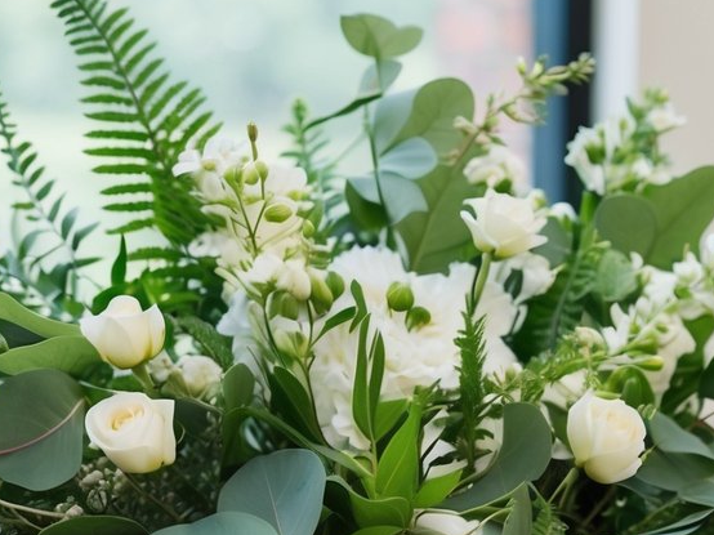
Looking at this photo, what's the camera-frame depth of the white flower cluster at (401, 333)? 0.959 m
